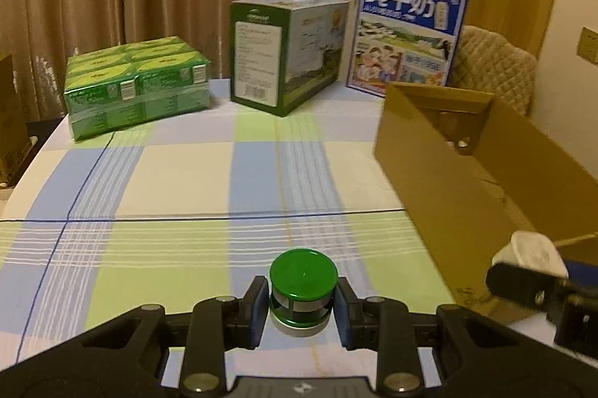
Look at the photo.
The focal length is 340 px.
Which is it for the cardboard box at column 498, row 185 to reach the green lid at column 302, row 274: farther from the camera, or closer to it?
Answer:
Closer
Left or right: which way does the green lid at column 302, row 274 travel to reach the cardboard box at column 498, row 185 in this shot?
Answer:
Right
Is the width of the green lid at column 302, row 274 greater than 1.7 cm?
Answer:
Yes
